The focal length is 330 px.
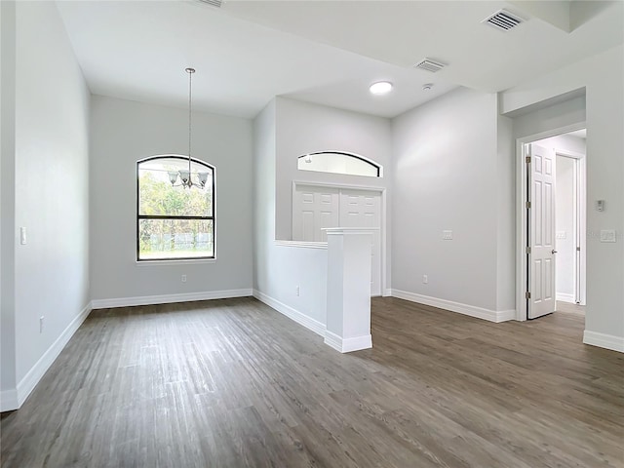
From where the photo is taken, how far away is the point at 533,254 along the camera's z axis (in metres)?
4.45

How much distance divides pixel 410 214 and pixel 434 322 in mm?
2080

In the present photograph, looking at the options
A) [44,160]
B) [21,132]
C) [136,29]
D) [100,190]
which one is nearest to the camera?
[21,132]

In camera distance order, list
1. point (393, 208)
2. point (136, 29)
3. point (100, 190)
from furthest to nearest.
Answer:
point (393, 208), point (100, 190), point (136, 29)

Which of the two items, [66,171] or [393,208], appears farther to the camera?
[393,208]

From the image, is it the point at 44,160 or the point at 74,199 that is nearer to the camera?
the point at 44,160

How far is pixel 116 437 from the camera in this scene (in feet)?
6.09

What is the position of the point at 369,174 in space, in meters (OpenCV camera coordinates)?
(1.05, -1.10, 6.06)

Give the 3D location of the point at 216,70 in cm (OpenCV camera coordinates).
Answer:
(-122, -209, 423)

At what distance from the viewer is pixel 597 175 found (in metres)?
3.41

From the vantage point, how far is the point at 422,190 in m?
5.48

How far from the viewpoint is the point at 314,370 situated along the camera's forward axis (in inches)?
109

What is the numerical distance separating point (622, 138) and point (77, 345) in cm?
582

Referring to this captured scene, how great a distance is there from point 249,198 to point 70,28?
10.9 ft

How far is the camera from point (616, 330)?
3.25 meters

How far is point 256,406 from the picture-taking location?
219 centimetres

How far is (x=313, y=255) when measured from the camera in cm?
392

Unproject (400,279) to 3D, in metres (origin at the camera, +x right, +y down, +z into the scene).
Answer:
(1.58, 0.81, 5.91)

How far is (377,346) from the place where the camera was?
333 cm

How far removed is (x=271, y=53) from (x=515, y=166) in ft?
11.5

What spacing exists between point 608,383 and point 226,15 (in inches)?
174

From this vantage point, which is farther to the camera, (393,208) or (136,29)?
(393,208)

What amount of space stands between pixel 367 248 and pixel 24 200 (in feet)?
9.16
